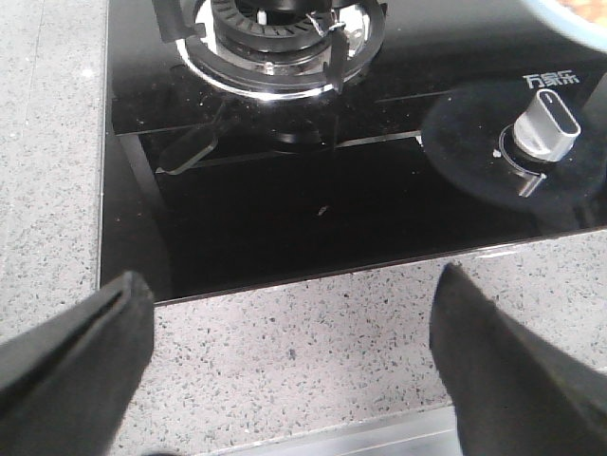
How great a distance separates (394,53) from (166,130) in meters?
0.206

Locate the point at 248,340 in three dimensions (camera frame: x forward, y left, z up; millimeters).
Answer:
(273, 32, -78)

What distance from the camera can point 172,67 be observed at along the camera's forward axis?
393mm

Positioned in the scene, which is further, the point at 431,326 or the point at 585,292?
the point at 585,292

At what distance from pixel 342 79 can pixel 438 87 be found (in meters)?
0.081

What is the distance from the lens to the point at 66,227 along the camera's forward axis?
1.017 ft

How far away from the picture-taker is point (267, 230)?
31.0cm

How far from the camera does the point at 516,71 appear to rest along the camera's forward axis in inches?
15.61

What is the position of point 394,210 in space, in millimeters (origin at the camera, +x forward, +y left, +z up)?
(321, -62, -2)

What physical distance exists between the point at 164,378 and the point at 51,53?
0.300 m

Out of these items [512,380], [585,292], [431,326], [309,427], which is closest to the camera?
[512,380]

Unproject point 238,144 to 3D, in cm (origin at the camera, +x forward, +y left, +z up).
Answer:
(34.9, 4.9, 4.6)

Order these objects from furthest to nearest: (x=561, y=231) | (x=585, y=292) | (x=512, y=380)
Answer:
(x=561, y=231), (x=585, y=292), (x=512, y=380)

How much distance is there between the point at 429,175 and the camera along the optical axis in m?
0.338

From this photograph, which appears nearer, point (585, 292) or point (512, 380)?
point (512, 380)

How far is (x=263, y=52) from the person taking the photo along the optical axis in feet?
1.236

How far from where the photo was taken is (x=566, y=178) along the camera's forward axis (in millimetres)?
339

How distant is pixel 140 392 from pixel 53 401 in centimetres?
20.7

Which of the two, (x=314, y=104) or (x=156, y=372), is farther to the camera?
(x=314, y=104)

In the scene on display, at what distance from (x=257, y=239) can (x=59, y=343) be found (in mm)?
234

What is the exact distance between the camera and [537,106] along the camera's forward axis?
0.328 meters

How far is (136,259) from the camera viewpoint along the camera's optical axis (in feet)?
0.972

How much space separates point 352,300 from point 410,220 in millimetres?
71
